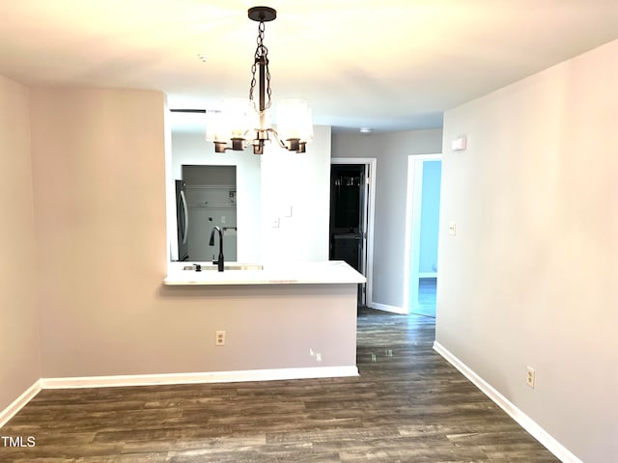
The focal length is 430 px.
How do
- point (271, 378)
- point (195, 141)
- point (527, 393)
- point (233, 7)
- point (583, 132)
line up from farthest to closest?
1. point (195, 141)
2. point (271, 378)
3. point (527, 393)
4. point (583, 132)
5. point (233, 7)

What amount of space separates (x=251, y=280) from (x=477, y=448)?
1.88 m

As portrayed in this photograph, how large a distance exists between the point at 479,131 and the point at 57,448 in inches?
142

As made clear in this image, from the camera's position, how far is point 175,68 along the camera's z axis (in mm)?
2596

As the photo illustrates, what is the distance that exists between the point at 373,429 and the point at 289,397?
27.6 inches

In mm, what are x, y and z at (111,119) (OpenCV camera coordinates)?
(-1465, -834, 3209)

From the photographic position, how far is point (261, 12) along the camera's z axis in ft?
5.69

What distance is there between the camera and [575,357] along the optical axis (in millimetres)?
2387

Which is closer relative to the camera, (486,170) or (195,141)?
(486,170)

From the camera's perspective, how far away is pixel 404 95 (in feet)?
10.8

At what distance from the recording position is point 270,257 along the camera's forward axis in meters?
4.93

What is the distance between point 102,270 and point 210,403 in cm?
129

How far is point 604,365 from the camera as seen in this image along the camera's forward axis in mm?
2189

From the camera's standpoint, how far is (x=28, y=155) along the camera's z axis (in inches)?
122

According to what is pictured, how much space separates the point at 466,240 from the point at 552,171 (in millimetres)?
1127

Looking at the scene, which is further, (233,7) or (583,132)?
(583,132)

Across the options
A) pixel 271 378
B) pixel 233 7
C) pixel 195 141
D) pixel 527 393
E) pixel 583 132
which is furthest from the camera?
pixel 195 141

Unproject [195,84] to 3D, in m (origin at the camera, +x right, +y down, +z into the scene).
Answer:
(-0.78, -1.02, 2.98)

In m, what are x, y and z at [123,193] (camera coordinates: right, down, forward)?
(-1.40, -0.29, 3.26)

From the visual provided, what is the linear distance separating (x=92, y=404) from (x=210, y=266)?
1.34 m

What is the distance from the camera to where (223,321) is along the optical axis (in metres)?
3.45

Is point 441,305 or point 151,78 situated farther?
point 441,305

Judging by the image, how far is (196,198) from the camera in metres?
6.64
